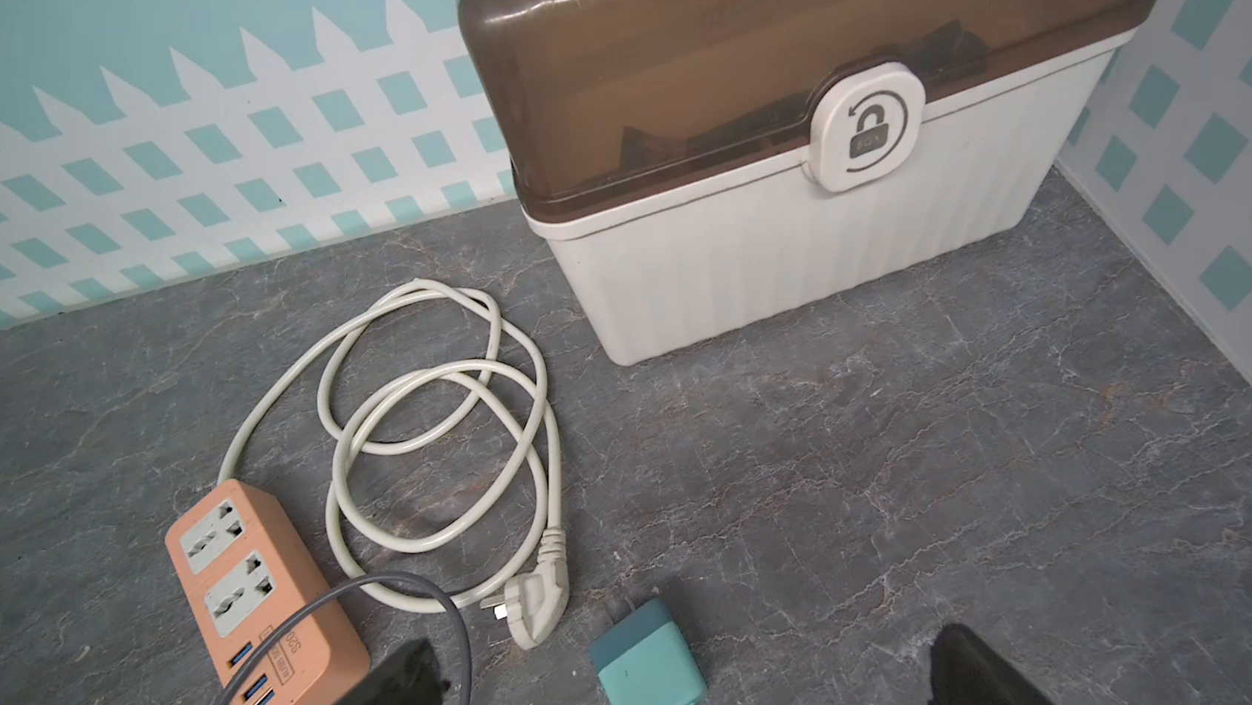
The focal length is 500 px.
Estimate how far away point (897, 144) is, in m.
0.240
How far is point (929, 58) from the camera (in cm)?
23.1
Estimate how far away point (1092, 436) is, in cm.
28.2
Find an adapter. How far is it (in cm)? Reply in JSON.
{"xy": [240, 555], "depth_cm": 29.8}
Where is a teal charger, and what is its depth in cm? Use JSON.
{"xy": [641, 657], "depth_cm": 23.8}
